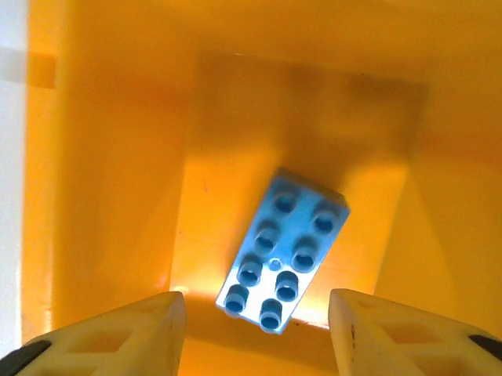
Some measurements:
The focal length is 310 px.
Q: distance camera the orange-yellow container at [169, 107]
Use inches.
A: 4.6 inches
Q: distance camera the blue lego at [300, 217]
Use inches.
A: 4.7 inches
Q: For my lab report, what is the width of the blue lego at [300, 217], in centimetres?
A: 3.2 centimetres
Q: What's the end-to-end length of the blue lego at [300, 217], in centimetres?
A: 6.5 centimetres
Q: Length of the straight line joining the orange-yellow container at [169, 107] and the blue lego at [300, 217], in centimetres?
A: 6.6 centimetres
